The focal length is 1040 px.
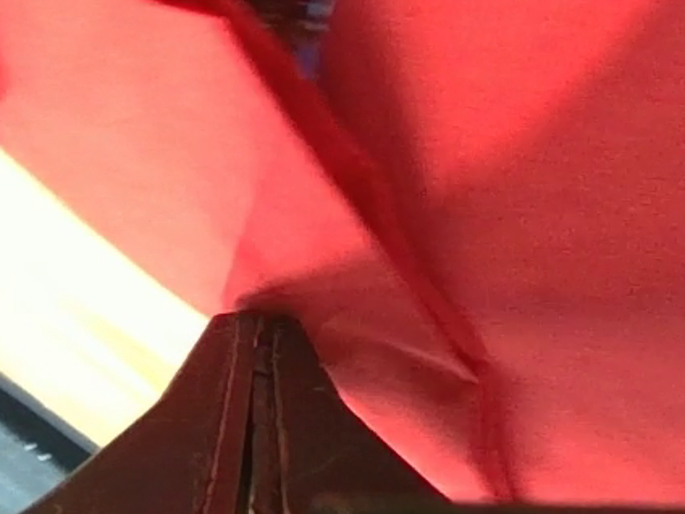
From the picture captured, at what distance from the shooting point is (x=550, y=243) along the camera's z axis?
110mm

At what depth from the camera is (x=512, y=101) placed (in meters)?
0.098

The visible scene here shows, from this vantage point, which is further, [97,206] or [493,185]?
[97,206]

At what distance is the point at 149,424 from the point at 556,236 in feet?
0.149

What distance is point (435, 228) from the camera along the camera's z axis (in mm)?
119

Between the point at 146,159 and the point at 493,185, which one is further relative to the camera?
the point at 146,159

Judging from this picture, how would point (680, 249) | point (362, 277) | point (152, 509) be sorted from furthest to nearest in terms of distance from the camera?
1. point (362, 277)
2. point (680, 249)
3. point (152, 509)

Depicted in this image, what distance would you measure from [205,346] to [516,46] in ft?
0.194

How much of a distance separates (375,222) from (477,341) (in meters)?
0.023

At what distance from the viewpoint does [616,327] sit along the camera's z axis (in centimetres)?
11.5

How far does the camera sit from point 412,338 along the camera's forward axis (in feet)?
0.428

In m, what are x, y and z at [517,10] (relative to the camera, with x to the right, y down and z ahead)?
(0.015, -0.021, 0.090)

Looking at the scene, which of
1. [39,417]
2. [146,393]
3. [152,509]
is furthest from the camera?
[39,417]

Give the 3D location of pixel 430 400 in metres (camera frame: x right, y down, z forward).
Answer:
(0.011, 0.019, 0.139)

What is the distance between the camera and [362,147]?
115mm

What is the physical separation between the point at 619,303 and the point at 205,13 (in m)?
0.052

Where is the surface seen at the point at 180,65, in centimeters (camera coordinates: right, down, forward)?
(-1.7, -2.0, 10.9)

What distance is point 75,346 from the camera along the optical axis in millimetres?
210

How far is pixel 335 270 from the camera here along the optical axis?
0.412 ft

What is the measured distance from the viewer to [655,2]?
0.083 m

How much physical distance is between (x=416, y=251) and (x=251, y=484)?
0.043 meters

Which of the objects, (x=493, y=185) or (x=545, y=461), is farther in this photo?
(x=545, y=461)
